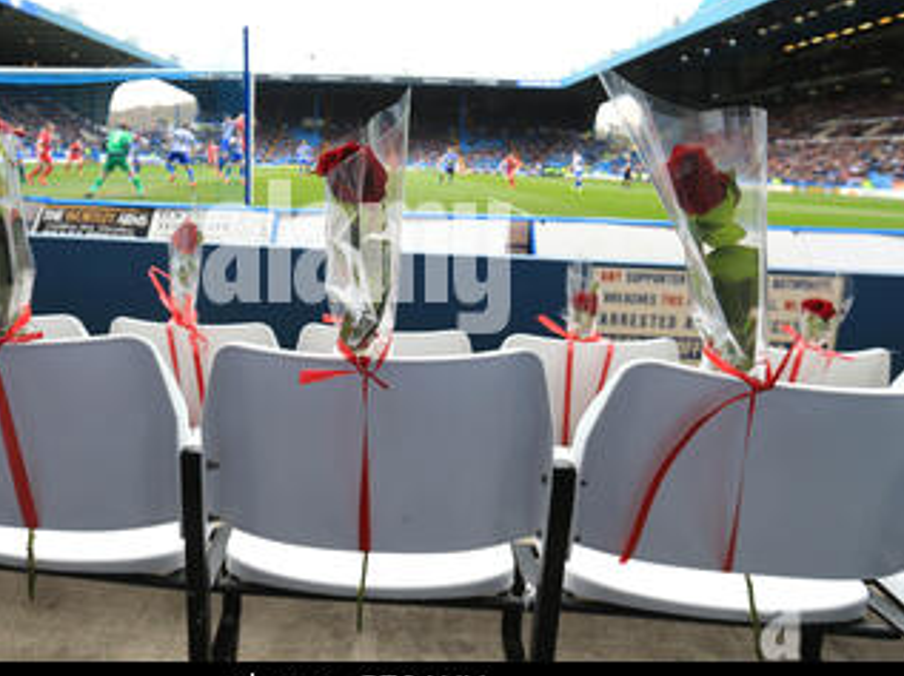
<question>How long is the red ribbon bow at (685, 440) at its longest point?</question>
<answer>27.0 centimeters</answer>
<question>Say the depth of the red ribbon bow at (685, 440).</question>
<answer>78.1 centimeters</answer>
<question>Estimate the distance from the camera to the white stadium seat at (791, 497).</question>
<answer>78.4 centimeters</answer>
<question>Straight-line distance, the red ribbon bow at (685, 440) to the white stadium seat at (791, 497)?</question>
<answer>13.0 centimeters</answer>
